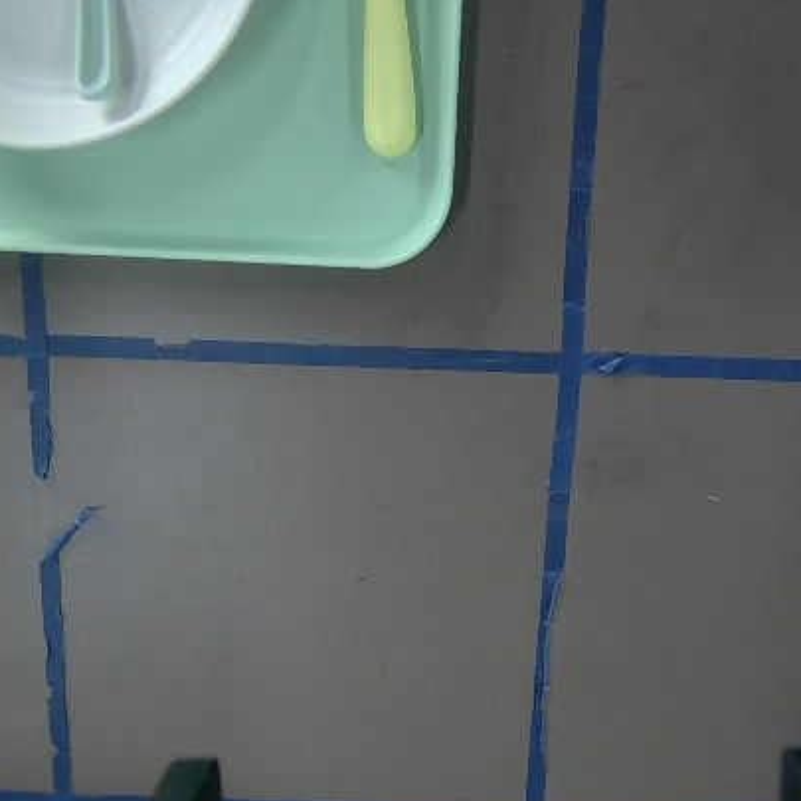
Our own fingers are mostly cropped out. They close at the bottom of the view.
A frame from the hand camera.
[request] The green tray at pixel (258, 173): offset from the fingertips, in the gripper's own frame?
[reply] Left by 0.088 metres, up by 0.150 metres, forward by 0.256 metres
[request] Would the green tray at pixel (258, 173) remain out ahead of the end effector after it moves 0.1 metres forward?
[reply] Yes
